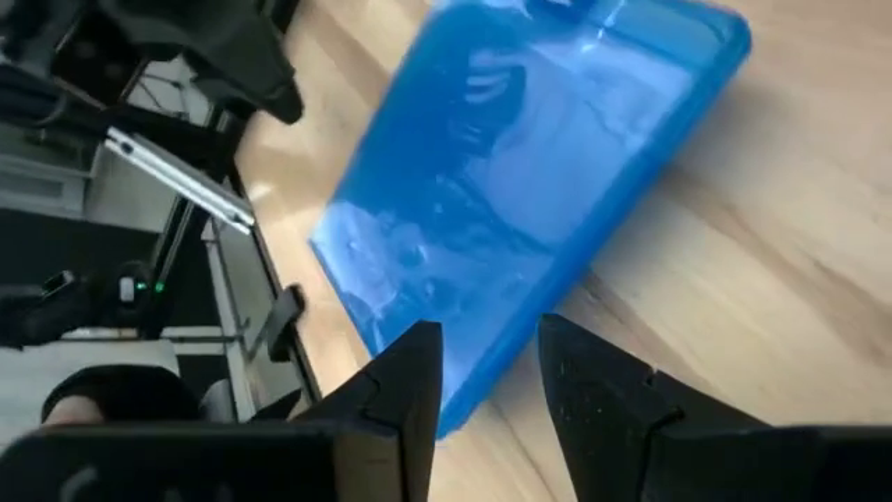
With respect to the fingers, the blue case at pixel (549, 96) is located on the right.
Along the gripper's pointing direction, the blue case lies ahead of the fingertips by 6.2 cm.
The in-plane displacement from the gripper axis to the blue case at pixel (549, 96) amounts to 2.3 cm to the right and 5.2 cm up.
